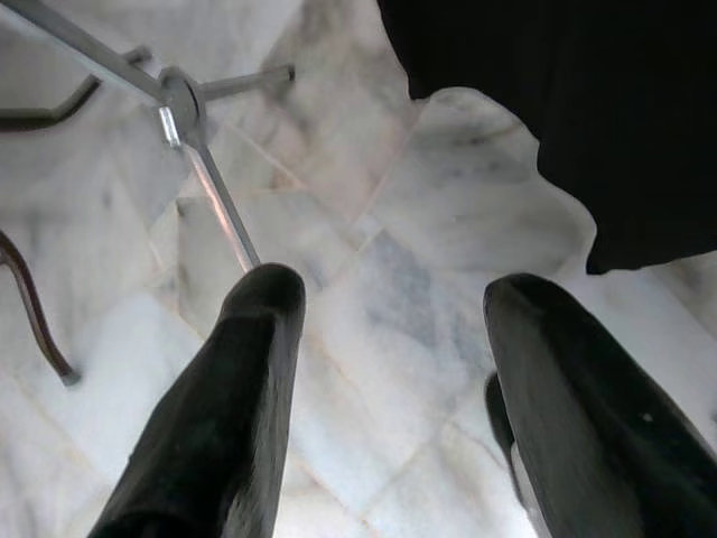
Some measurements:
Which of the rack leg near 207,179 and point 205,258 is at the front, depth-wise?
the rack leg near 207,179
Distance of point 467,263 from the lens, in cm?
65.5 cm
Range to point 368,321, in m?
0.668 m
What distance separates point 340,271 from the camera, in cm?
68.6 cm
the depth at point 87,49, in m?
0.336 m
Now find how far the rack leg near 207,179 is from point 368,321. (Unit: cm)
30.3 cm
